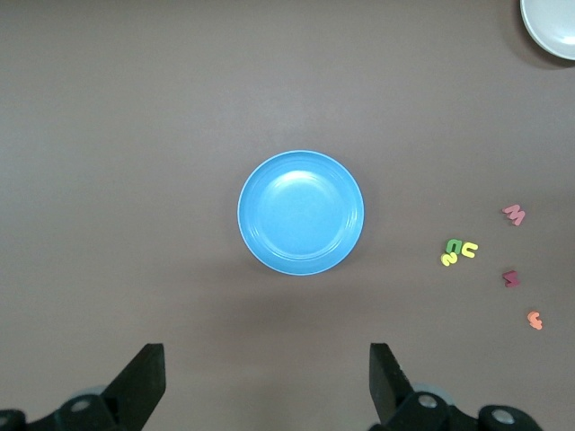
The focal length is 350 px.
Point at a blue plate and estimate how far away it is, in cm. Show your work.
Location: (300, 206)
Edge pixels: (256, 257), (344, 168)
Apparent span = sqrt((344 - 256)**2 + (257 - 168)**2) = 125 px
Physical span ~ 19.6 cm
Depth = focal length * physical span / apparent span = 350 * 19.6 / 125 = 54.9 cm
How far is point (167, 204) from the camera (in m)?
0.570
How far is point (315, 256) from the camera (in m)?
0.566
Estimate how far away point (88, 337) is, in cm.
59.6
